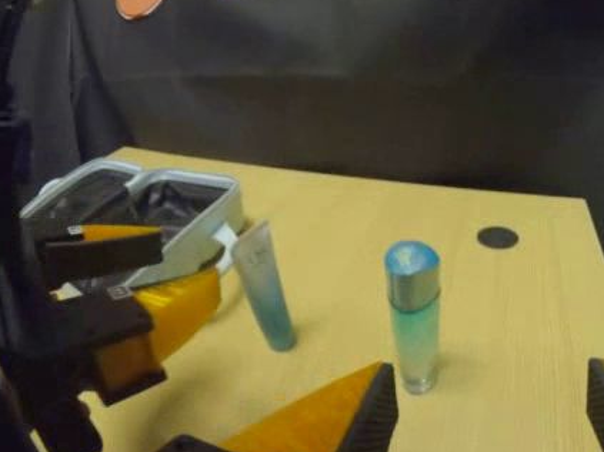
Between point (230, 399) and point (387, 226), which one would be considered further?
point (387, 226)

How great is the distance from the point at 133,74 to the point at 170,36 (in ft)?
0.599

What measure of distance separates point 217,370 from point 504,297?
0.300 meters

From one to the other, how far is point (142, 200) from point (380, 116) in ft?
1.393

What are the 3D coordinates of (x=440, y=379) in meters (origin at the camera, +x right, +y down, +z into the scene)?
(0.104, 0.150, 0.350)

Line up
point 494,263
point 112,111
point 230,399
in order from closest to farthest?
point 230,399 → point 494,263 → point 112,111

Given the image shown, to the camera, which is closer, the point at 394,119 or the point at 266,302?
the point at 266,302

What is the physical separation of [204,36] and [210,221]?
500 millimetres

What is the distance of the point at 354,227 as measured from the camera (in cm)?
60.4

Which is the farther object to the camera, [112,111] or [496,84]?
[112,111]

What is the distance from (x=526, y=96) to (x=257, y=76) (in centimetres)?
46.4

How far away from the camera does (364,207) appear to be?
0.649 meters

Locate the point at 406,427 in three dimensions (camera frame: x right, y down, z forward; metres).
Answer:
(0.063, 0.178, 0.314)

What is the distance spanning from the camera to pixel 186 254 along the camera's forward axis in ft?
1.685

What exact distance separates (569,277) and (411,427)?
26.7 centimetres

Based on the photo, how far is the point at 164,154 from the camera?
1.037m

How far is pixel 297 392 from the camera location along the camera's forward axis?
36.7 cm

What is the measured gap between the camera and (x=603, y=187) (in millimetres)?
562

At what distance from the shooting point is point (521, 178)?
622 millimetres

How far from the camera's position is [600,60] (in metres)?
0.467

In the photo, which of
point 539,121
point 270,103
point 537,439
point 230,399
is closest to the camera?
point 537,439

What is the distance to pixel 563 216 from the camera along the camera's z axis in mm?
544

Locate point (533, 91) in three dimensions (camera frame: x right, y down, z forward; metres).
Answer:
(0.313, -0.213, 0.539)
